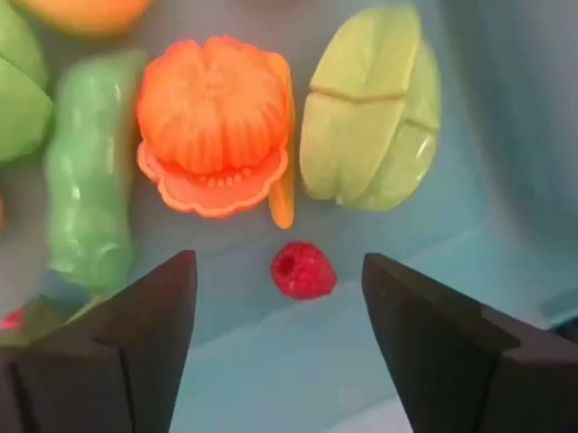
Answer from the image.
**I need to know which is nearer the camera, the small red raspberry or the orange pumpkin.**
the orange pumpkin

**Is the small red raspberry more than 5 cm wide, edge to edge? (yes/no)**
no

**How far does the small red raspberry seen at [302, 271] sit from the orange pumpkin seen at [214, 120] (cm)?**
about 7 cm

